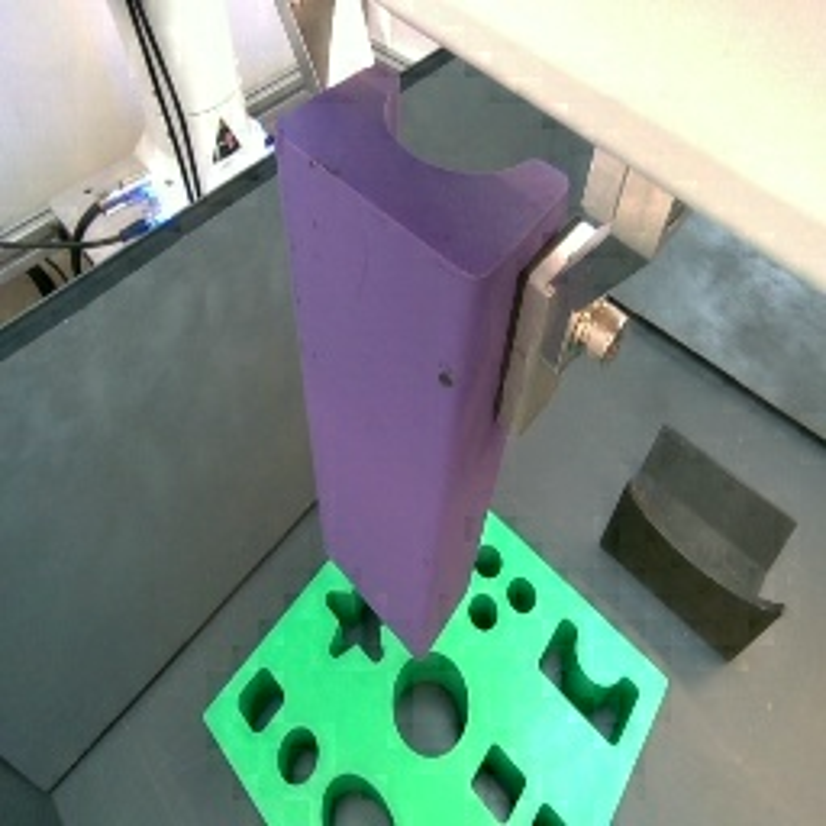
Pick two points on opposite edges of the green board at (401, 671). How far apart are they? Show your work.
Real size: about 29.9 cm
Edges: (237, 671), (659, 671)
Size in the image = 659 - 237 = 422 px
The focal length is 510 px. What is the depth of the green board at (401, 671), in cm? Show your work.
Depth = focal length * real size / size in the image = 510 * 29.9 / 422 = 36.1 cm
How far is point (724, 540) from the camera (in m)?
0.450
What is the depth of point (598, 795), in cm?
31.8
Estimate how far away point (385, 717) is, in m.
0.341
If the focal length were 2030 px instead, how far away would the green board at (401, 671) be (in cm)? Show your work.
Depth = focal length * real size / size in the image = 2030 * 29.9 / 422 = 143.8 cm
